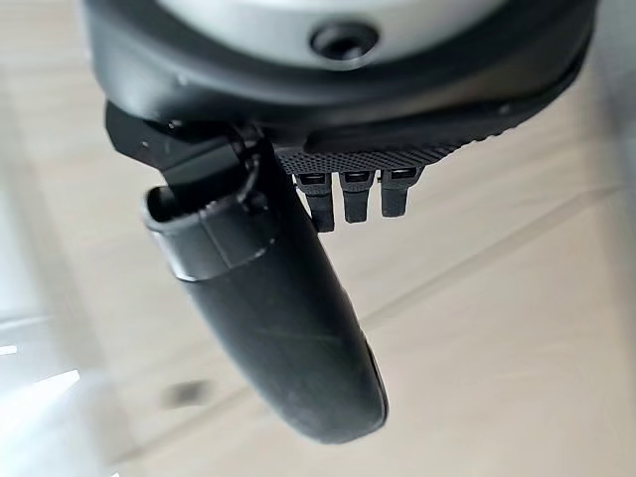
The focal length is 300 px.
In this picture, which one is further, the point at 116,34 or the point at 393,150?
the point at 393,150

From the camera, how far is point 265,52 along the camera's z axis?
4.3 centimetres

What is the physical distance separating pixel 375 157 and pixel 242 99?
36 mm

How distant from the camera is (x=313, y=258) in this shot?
0.210 feet

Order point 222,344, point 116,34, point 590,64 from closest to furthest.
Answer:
point 116,34, point 222,344, point 590,64

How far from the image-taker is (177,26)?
4.0 centimetres

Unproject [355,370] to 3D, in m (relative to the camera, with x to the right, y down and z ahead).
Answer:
(0.009, 0.030, 0.073)

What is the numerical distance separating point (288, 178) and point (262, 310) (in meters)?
0.028

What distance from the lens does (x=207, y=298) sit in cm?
6.0

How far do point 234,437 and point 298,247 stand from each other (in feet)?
0.996

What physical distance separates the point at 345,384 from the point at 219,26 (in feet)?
0.238

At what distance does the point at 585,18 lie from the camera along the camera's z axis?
0.146ft

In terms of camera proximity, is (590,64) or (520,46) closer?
(520,46)

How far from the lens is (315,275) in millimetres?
64

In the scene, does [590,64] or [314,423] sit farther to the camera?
[590,64]

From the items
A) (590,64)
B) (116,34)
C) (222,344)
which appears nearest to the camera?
(116,34)

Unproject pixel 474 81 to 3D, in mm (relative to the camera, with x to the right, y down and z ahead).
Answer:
(25, -26, 47)

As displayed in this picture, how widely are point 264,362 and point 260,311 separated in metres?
0.013

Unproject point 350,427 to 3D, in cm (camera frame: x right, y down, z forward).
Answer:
(0.9, 4.6, 7.7)

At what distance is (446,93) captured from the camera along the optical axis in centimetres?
4.9

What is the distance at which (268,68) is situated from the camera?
0.145ft

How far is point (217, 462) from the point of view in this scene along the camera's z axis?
11.20 inches
